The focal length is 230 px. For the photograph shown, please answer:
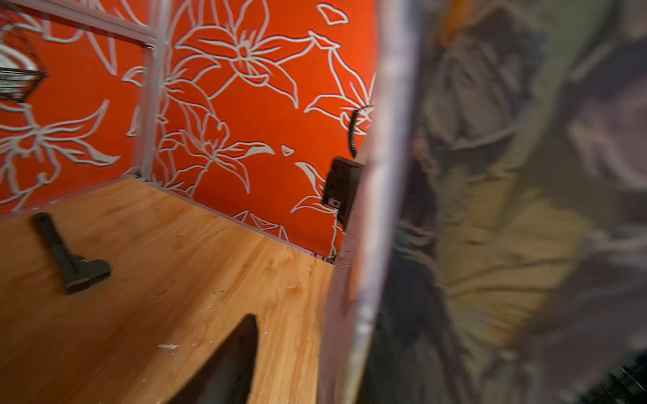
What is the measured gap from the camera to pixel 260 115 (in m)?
0.694

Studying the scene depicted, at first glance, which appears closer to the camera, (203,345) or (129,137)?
(203,345)

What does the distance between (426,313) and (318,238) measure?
2.200 ft

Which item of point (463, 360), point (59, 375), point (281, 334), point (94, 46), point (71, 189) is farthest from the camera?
point (71, 189)

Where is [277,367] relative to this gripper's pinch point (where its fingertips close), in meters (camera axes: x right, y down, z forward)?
(-0.093, 0.249, 0.324)

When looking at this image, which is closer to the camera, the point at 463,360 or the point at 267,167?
the point at 463,360

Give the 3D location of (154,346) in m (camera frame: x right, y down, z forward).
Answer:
(-0.285, 0.234, 0.373)

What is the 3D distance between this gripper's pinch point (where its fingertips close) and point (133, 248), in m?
0.603

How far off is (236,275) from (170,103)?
0.554 m

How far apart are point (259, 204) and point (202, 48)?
465mm

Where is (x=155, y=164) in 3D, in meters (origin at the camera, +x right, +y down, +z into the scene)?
(-0.597, -0.101, 0.786)

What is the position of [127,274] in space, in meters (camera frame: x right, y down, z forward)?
(-0.403, 0.149, 0.454)

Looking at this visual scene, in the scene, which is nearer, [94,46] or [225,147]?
[94,46]

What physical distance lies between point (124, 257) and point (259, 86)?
0.519m

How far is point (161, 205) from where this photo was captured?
0.659 meters

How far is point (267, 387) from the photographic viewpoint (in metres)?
0.388

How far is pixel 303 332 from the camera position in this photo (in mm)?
499

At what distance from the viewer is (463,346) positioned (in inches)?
4.91

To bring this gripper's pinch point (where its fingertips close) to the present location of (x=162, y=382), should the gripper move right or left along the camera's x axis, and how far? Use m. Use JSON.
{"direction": "left", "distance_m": 0.044}

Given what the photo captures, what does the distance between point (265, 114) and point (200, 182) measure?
1.093 ft

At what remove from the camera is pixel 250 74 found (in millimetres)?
658

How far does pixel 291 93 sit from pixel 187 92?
33.0 centimetres

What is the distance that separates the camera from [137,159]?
749 millimetres

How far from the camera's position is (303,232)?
0.812 m

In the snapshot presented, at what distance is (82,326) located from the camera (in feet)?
1.174

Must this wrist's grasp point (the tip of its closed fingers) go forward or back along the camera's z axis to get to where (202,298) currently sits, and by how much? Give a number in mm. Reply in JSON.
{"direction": "forward", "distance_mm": 378}

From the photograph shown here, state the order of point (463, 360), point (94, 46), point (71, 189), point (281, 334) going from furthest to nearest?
point (71, 189)
point (94, 46)
point (281, 334)
point (463, 360)
